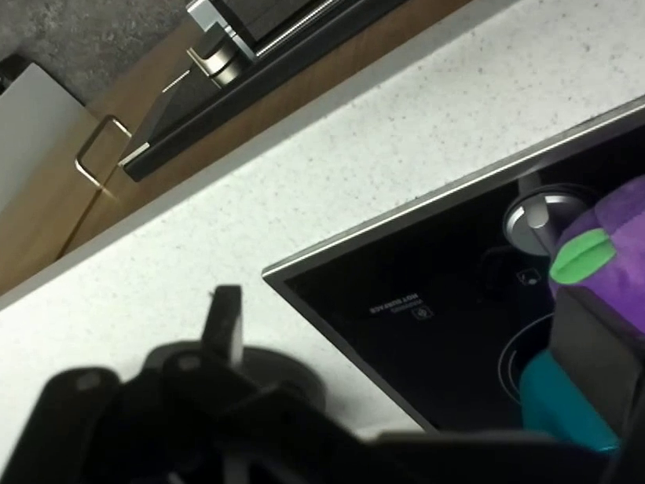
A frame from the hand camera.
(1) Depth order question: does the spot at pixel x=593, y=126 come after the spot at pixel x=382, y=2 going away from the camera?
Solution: no
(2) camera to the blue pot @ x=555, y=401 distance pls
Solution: 334 mm
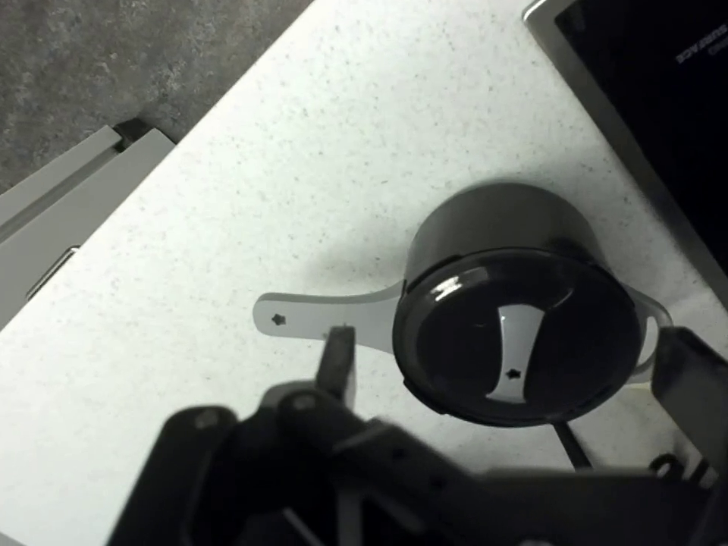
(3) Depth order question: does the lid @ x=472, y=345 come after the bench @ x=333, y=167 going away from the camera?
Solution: no
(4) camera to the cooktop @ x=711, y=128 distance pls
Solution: 265 mm
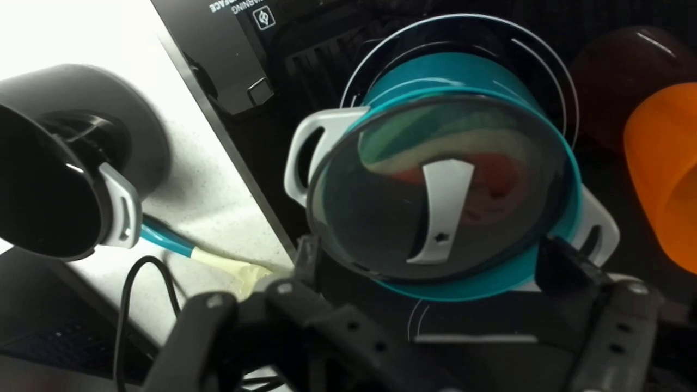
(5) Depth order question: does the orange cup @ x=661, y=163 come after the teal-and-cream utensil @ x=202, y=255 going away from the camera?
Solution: no
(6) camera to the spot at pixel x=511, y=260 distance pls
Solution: 191 mm
